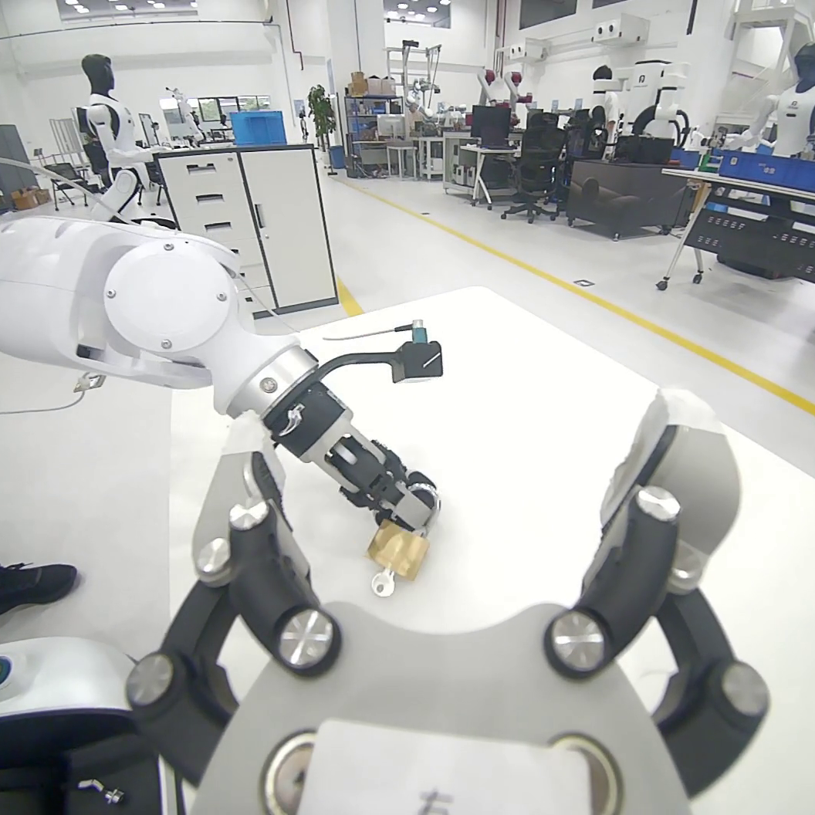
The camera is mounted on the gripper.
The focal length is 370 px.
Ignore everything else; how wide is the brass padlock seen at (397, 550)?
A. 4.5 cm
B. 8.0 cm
A
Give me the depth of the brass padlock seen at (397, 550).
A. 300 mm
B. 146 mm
A
